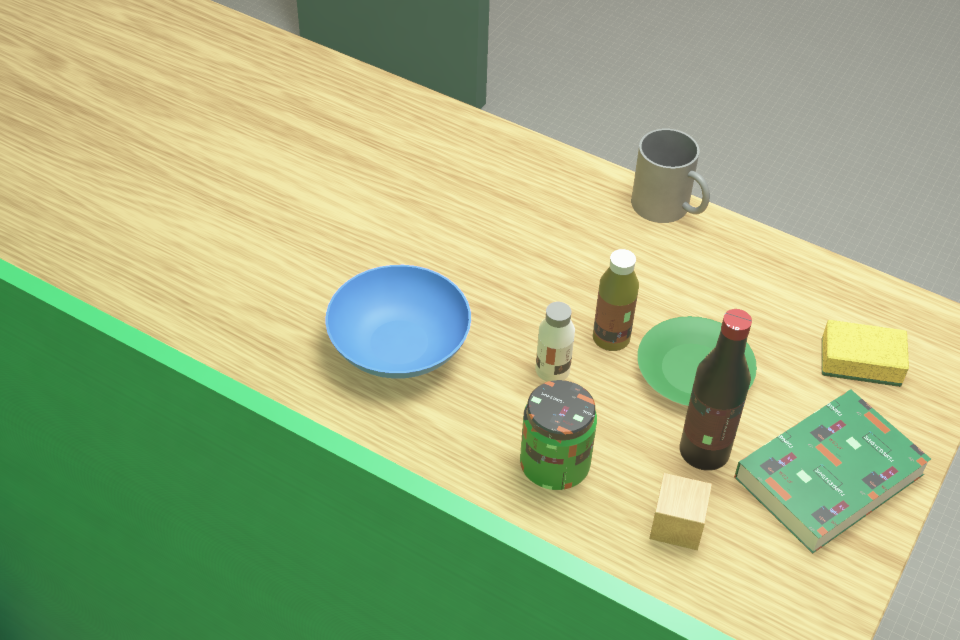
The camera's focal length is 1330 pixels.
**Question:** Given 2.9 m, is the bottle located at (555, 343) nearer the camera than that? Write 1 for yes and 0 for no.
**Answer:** 1

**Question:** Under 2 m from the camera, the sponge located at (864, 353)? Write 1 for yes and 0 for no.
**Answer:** 1

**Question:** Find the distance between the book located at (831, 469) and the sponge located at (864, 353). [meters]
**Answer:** 0.2

